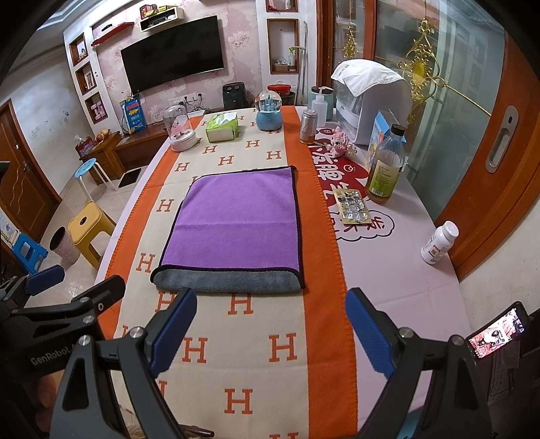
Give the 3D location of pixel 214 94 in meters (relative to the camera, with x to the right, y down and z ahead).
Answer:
(-0.610, -1.489, 1.807)

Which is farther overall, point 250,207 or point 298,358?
point 250,207

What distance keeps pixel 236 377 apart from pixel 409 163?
93.2 centimetres

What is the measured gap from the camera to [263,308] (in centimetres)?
33.6

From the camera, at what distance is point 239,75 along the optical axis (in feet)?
5.447

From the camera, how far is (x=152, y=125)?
1.927 metres

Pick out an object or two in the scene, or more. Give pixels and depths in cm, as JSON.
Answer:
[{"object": "covered appliance", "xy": [371, 98], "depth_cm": 47.3}, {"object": "white pill bottle", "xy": [439, 241], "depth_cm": 31.1}, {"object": "blister pack", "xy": [353, 206], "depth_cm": 45.6}, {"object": "oil bottle", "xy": [385, 165], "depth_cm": 38.8}]

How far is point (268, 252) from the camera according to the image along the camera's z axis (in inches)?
15.69

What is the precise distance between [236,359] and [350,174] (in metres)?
0.532

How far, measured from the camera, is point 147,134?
70.45 inches

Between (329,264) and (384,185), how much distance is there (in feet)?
0.767

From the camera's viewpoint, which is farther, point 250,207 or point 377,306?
point 250,207

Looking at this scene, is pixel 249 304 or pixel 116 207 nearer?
pixel 249 304

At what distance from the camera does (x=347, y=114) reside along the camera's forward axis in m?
0.603

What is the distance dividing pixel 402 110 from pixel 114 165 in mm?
2666

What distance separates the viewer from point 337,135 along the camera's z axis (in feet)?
1.808

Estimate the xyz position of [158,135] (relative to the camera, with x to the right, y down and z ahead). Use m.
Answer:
(-1.166, -1.006, 1.746)

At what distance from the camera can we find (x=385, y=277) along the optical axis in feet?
1.161
